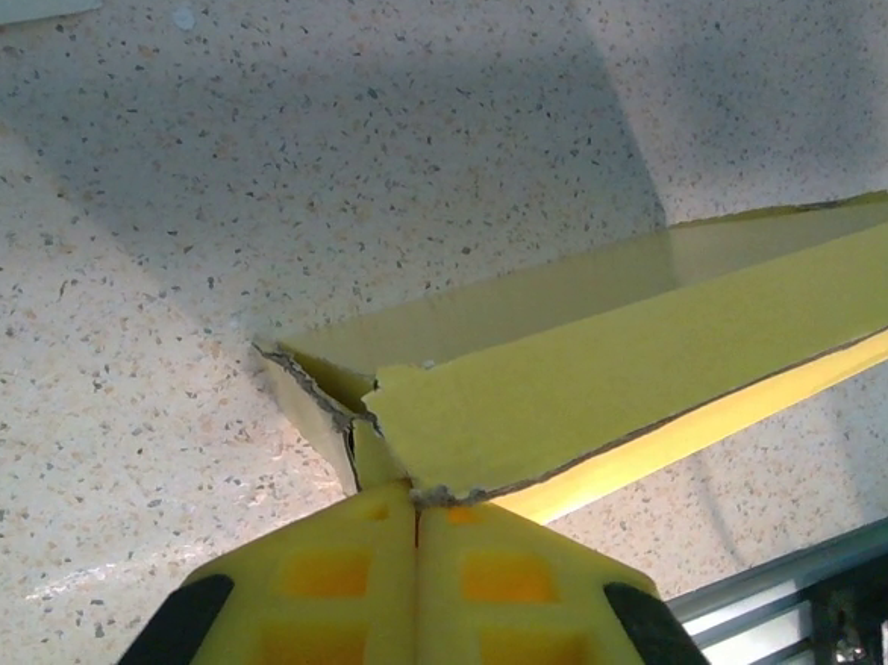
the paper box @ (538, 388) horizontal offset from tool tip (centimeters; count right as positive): 2.1
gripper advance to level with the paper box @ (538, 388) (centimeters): 1.7
